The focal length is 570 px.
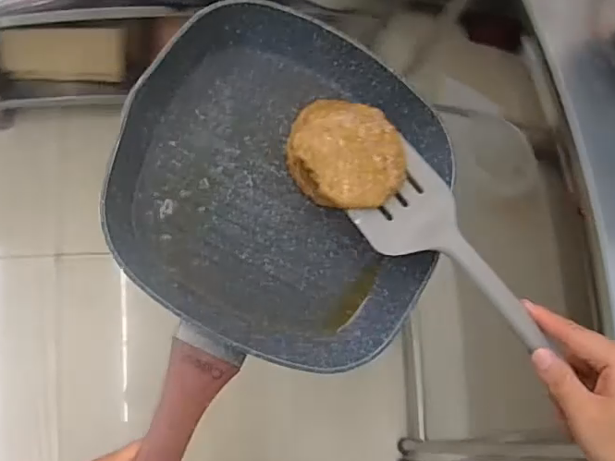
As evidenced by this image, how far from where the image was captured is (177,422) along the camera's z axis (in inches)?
13.91

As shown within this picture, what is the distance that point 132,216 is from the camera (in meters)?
0.38

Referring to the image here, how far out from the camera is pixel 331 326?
1.438ft

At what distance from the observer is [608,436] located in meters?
0.31

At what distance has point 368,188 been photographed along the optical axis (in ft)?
1.33

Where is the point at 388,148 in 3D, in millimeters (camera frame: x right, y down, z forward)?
(60, -61, 414)

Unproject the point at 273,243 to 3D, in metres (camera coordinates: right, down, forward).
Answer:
(-0.026, 0.010, 0.425)

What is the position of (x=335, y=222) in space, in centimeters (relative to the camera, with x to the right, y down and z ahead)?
(2.2, -0.6, 45.1)

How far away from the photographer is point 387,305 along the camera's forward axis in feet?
1.42

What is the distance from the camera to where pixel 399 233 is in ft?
1.36

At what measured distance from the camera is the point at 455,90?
6.594ft

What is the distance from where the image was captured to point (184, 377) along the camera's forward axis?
0.36 m
